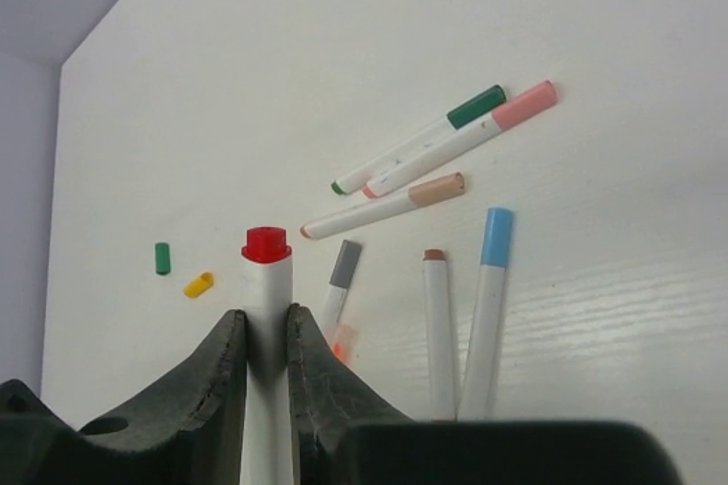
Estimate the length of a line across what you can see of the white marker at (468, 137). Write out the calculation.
True span ≈ 11.9 cm
Edge pixels: (366, 194), (554, 90)
Apparent span = √((554 − 366)² + (194 − 90)²) = 215 px
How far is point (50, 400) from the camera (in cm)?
69.0
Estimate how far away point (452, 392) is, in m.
0.29
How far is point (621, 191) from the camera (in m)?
0.25
